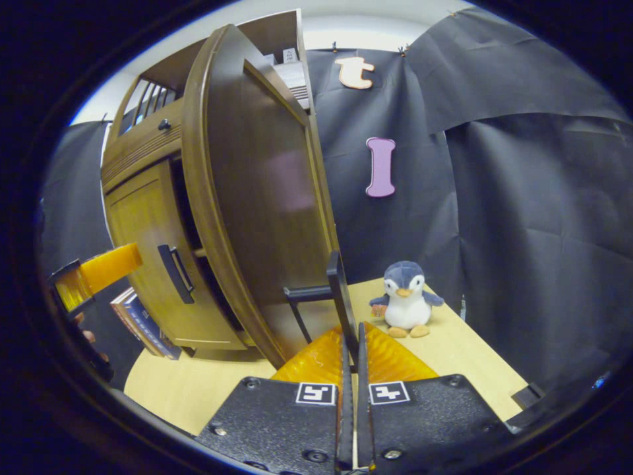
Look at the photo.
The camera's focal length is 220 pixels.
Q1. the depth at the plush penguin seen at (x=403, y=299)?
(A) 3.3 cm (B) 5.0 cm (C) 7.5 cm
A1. (C) 7.5 cm

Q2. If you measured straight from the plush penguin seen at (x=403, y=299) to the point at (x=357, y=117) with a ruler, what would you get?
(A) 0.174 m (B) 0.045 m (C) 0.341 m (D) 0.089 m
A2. (A) 0.174 m

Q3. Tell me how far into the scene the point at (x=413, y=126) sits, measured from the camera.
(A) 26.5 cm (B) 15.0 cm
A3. (B) 15.0 cm

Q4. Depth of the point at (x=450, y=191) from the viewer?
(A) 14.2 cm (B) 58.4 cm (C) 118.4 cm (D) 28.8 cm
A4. (A) 14.2 cm

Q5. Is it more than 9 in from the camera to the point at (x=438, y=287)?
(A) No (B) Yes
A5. (A) No

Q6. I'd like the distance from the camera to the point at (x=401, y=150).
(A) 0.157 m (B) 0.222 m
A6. (A) 0.157 m

